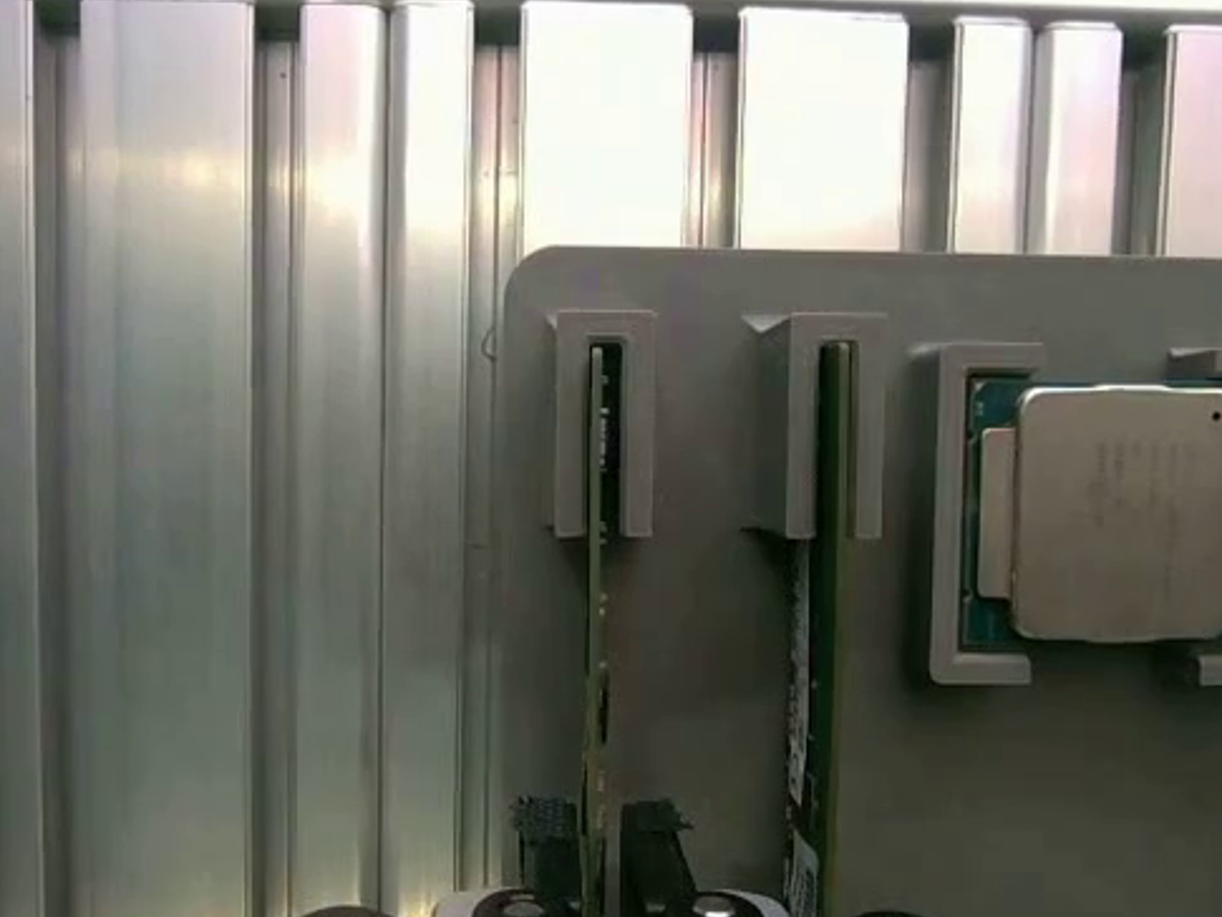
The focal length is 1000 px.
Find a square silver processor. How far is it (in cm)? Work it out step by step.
Pixel: (1127, 469)
Edge pixels: (1123, 642), (1129, 387)
Size in the image = √((1129 − 1123)² + (642 − 387)²) = 255 px
Actual size ≈ 4.3 cm
Distance = focal length × actual size ÷ size in the image = 1000 × 4.3 ÷ 255 = 16.9 cm
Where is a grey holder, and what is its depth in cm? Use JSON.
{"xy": [792, 343], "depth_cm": 15.6}
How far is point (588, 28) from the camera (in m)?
0.180
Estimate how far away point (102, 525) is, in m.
0.184
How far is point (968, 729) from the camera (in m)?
0.180
